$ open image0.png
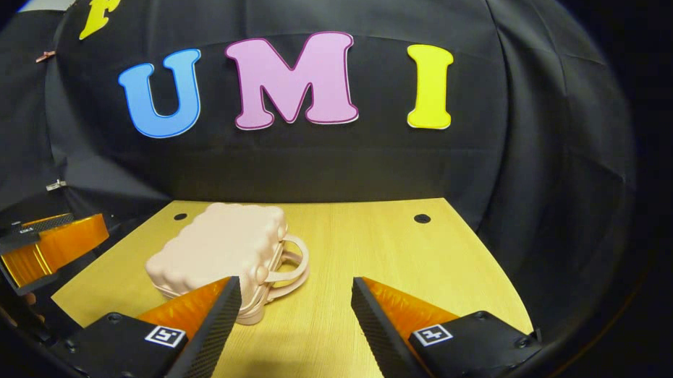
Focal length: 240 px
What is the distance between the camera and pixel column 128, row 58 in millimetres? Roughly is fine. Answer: Pixel column 128, row 58 sits about 407 mm away.
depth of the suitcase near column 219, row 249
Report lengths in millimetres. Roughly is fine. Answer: The suitcase near column 219, row 249 sits about 352 mm away.
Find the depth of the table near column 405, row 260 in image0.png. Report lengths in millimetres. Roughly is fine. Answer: Somewhere near 526 mm.
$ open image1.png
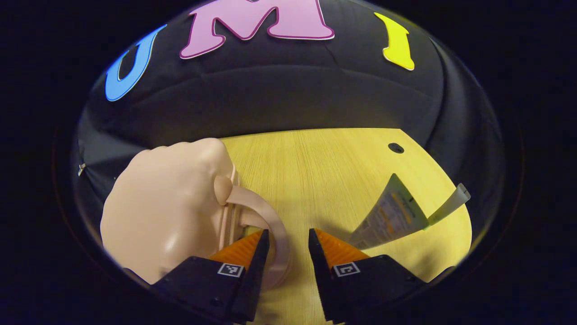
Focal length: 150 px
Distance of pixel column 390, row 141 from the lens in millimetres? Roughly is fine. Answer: I'd estimate 384 mm.
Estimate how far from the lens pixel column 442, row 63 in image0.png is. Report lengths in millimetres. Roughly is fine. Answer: Approximately 567 mm.
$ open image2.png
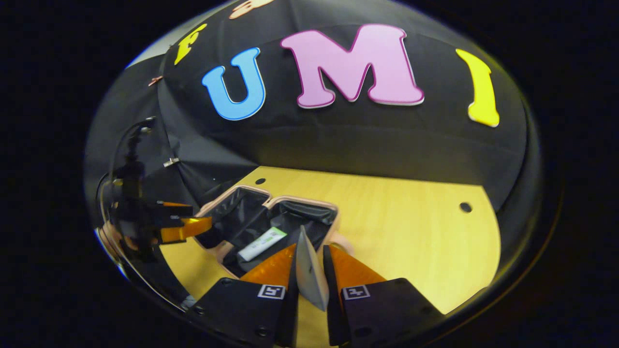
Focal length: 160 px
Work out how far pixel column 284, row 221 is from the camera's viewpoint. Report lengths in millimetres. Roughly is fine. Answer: 472 mm or so.
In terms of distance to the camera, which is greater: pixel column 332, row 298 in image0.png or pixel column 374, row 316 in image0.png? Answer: It would be pixel column 332, row 298 in image0.png.
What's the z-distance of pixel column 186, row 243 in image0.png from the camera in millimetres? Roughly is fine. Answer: Its depth is about 359 mm.
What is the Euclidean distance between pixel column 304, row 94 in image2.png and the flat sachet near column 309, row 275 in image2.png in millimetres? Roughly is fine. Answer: About 478 mm apart.
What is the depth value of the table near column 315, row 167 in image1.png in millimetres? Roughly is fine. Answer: That's 327 mm.
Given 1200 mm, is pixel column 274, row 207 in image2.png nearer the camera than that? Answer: yes
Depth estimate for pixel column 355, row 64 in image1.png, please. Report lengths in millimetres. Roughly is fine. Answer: I'd estimate 250 mm.
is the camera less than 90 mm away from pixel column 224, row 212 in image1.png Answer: no
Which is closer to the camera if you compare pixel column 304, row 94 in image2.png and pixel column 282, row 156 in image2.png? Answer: That's pixel column 304, row 94 in image2.png.
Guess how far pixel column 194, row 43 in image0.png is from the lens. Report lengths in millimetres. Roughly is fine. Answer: About 464 mm.
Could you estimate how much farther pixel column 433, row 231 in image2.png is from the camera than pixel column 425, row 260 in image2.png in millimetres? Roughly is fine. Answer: 61 mm, approximately.
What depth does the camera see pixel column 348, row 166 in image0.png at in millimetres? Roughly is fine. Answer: 729 mm, roughly.
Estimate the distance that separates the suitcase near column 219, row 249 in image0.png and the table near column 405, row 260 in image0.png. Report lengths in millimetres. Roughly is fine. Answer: About 413 mm, straight-line.
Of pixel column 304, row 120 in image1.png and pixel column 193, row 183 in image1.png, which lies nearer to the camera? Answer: pixel column 193, row 183 in image1.png
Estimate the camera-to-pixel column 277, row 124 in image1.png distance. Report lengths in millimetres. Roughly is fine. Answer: Around 425 mm.
